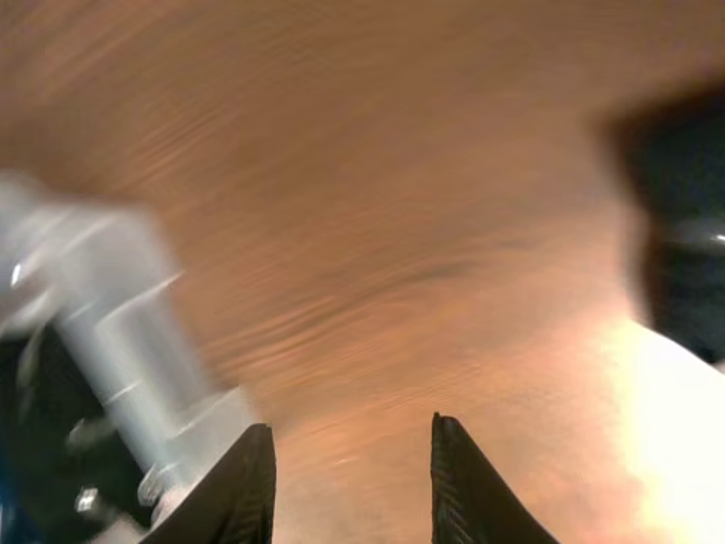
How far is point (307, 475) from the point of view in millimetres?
410

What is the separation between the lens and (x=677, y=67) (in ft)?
1.06

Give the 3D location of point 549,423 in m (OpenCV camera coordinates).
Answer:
(0.138, 0.113, 0.373)

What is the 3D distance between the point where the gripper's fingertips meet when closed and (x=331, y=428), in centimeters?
31.9

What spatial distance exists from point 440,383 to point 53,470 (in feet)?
1.05

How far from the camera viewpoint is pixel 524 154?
1.129ft

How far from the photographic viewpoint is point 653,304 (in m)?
0.35

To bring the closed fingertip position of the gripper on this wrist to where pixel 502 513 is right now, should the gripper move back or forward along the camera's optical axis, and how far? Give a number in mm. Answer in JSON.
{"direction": "back", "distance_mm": 32}

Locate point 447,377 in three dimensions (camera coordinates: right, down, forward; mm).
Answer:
(64, 80, 378)

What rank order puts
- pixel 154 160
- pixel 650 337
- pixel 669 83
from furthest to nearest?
pixel 154 160 > pixel 650 337 > pixel 669 83

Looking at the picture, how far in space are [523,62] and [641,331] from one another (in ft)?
0.66

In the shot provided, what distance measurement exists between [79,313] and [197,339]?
0.367 feet

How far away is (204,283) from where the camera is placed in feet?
1.29

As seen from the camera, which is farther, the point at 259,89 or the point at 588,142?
the point at 259,89

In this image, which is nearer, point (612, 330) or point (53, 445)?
point (612, 330)

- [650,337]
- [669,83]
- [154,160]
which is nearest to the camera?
[669,83]

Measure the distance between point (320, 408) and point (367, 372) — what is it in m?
0.05

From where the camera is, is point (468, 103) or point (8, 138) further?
point (8, 138)

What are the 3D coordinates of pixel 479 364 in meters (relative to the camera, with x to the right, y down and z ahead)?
(0.087, 0.070, 0.373)

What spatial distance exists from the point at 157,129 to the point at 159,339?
0.570ft

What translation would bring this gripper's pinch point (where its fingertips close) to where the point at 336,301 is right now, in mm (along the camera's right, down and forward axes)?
(-15, -12, 286)

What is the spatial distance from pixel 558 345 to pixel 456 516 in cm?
31.7

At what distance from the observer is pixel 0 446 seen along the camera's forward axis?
38.4 centimetres

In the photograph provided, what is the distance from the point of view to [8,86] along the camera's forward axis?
1.279 ft

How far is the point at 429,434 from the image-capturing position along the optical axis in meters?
0.39

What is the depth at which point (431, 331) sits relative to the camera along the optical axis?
0.37 metres

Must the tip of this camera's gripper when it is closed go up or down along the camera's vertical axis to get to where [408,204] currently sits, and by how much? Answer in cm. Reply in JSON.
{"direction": "up", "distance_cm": 8.3}
